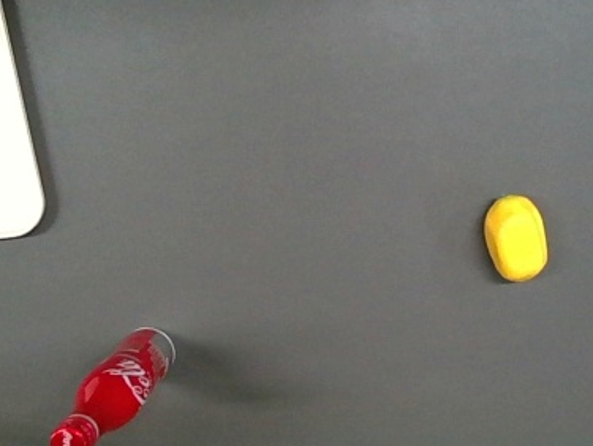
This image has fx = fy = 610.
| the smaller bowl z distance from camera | not found |
| the spot at (136, 217) depth estimate | 59 cm |
| camera-to-spot at (304, 312) distance | 60 cm |
| measured depth of the bottle | 50 cm |
